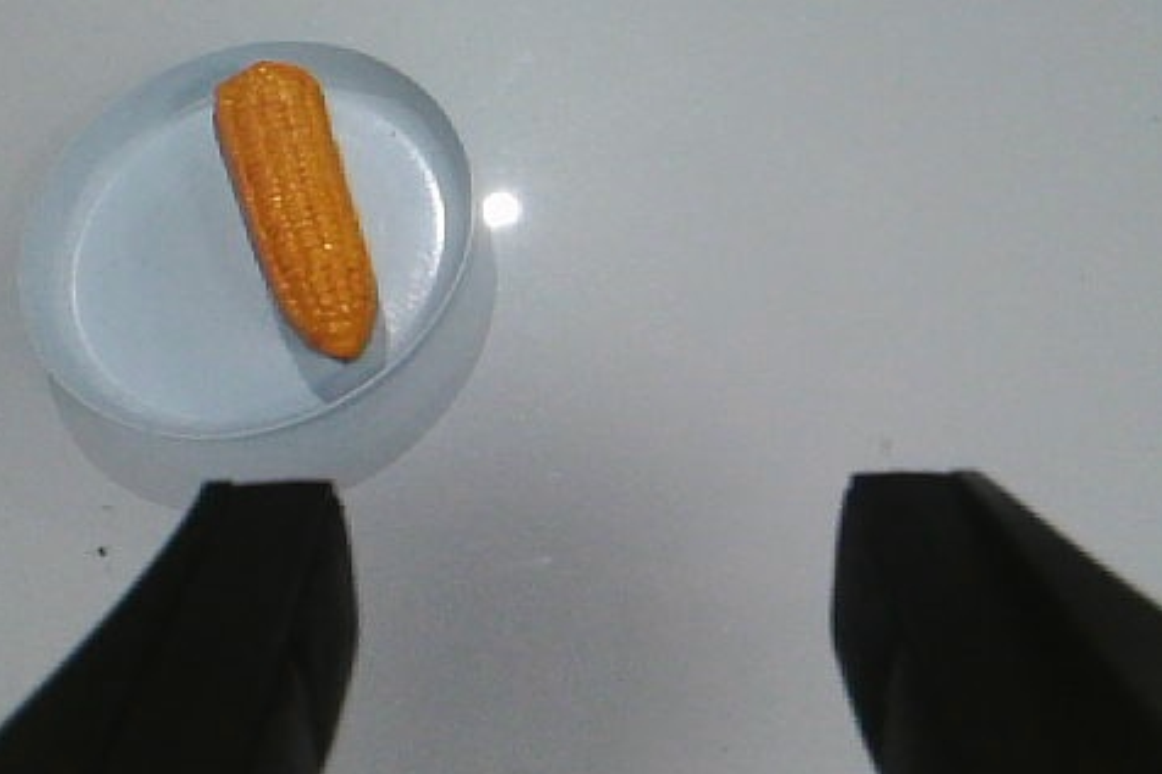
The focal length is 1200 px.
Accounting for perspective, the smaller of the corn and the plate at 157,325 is the corn.
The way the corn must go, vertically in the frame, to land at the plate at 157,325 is down.
